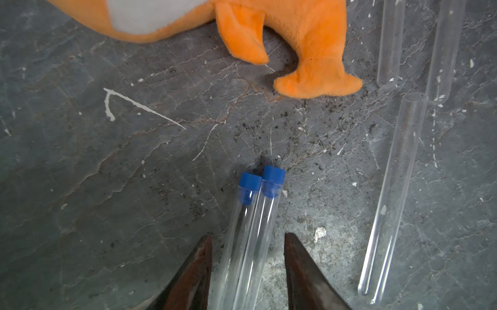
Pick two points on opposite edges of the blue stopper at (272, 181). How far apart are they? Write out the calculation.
Physical size ≈ 2.1 cm
Endpoints: (268, 197), (276, 167)
Size in the image = √((276 - 268)² + (197 - 167)²) = 31 px
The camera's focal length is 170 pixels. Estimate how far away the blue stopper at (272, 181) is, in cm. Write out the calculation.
Depth = focal length · physical size / size in the image = 170 · 2.1 / 31 = 11.5 cm
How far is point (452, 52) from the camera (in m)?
0.148
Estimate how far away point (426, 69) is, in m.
0.148
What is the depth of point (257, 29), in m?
0.120
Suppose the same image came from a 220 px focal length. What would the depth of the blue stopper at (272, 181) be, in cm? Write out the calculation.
Depth = focal length · physical size / size in the image = 220 · 2.1 / 31 = 14.9 cm
